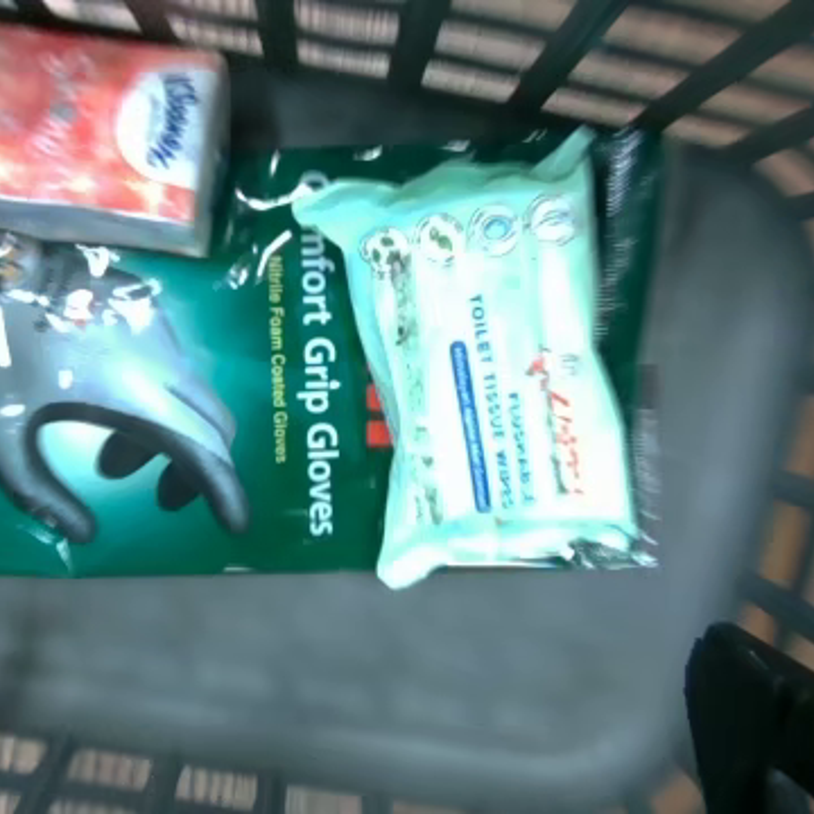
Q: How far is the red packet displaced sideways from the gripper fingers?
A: 6.9 cm left
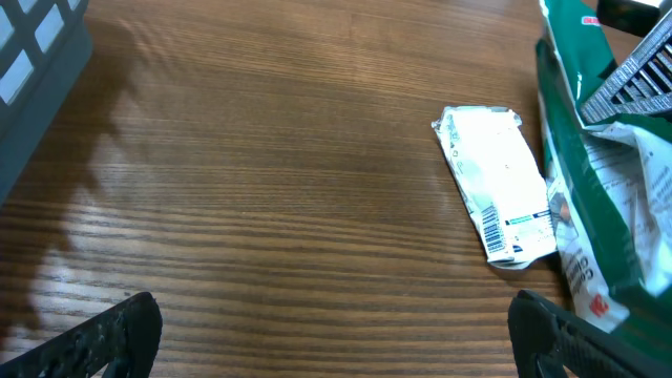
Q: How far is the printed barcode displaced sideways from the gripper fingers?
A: 10.5 cm right
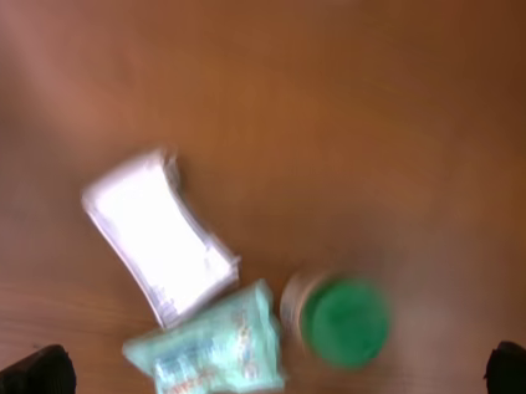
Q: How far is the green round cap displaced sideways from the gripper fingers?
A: 4.6 cm right
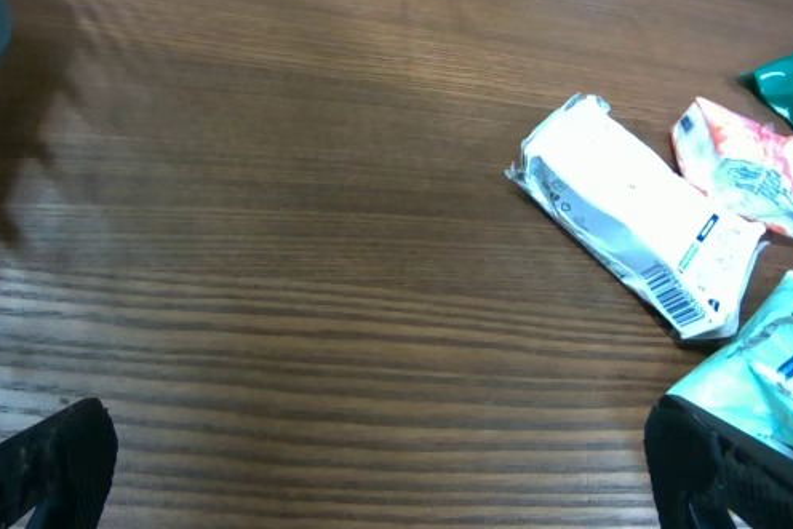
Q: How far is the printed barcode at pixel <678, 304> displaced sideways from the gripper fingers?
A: 13.2 cm right
